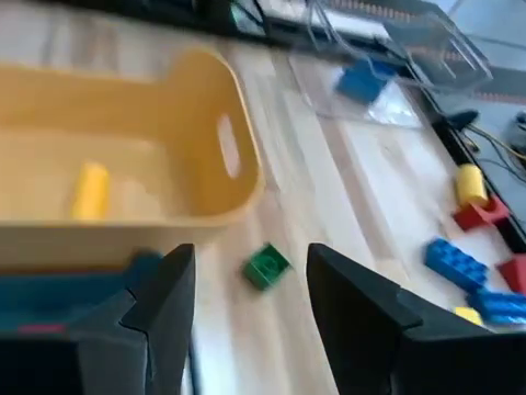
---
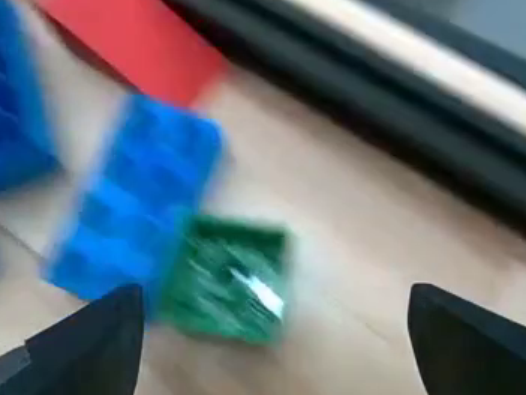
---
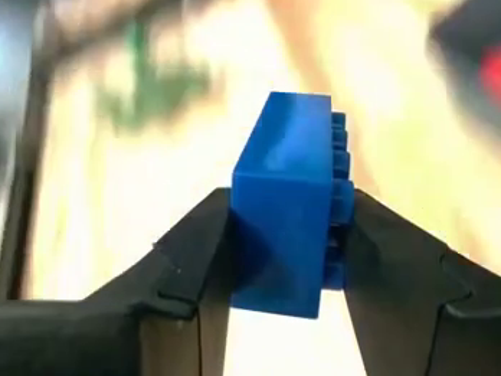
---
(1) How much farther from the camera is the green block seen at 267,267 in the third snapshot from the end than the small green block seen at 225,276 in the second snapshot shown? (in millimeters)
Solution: 190 mm.
